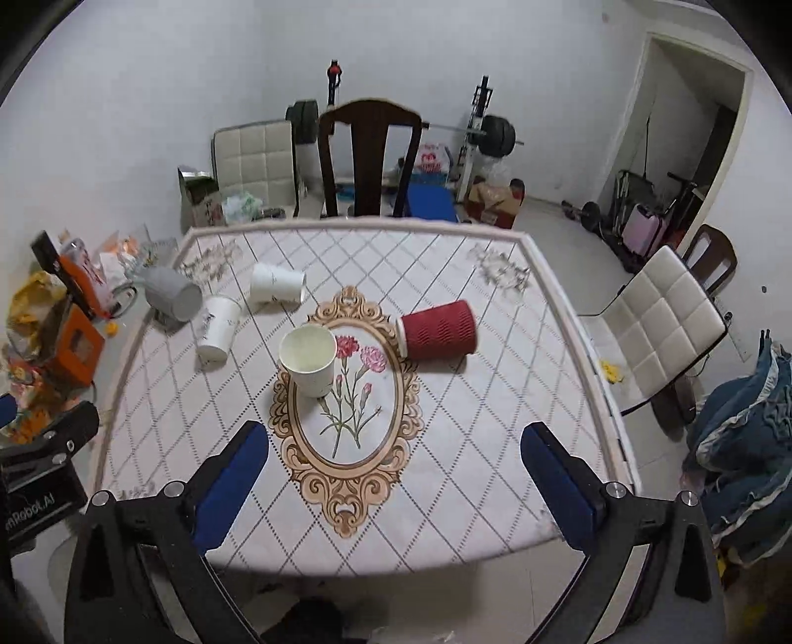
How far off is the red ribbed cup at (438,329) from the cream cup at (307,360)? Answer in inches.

7.3

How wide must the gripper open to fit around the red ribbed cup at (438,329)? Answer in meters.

0.103

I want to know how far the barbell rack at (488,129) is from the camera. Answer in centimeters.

163.8

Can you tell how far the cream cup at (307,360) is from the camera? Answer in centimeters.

38.3

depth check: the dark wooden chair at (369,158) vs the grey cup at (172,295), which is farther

dark wooden chair

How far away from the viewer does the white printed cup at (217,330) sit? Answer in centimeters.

41.3

